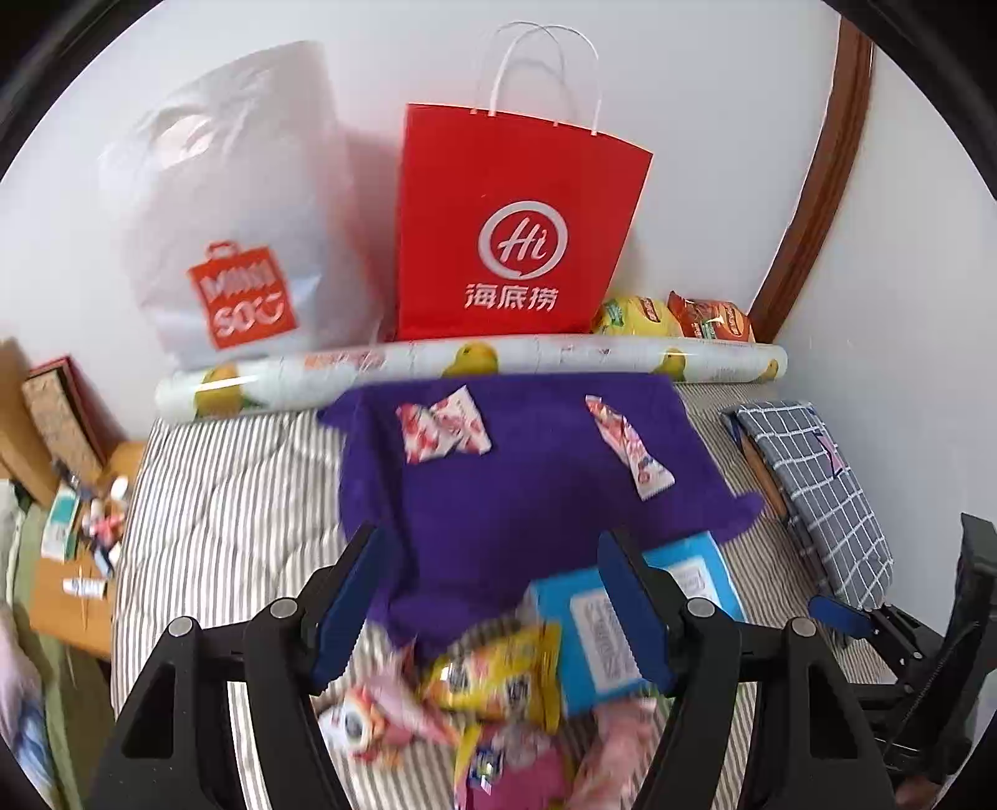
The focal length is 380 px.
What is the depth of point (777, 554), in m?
0.322
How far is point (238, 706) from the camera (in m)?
0.171
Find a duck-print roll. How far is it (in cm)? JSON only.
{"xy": [472, 366], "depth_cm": 35.6}
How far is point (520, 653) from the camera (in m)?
0.188
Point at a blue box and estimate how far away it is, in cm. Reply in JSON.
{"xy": [577, 592], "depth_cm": 21.9}
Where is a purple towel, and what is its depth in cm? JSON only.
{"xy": [518, 480], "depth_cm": 33.5}
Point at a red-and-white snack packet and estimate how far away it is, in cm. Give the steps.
Position in the image: (443, 432)
Endpoints: (403, 441), (482, 417)
Size in pixels = sqrt((482 - 403)^2 + (441 - 417)^2) = 83 px
Actual size: about 7.4 cm
Distance = focal length * actual size / size in pixels = 380 * 7.4 / 83 = 33.9 cm
